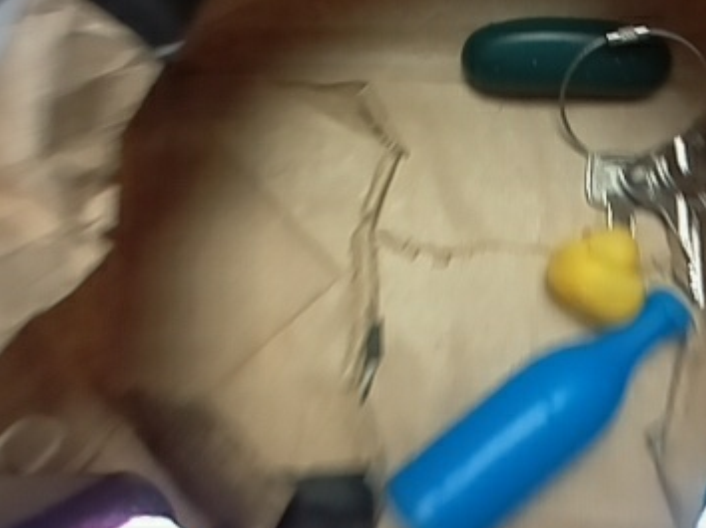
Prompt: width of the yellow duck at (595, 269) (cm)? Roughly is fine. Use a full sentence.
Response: To grasp the yellow duck at (595, 269), the gripper must open about 3 cm.

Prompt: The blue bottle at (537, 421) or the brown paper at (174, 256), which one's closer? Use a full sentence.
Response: Comparing how far the brown paper at (174, 256) and the blue bottle at (537, 421) are from the camera, the nearer is the blue bottle.

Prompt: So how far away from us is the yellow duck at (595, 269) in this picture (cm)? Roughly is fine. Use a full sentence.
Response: The yellow duck at (595, 269) sits 21 cm from the camera.

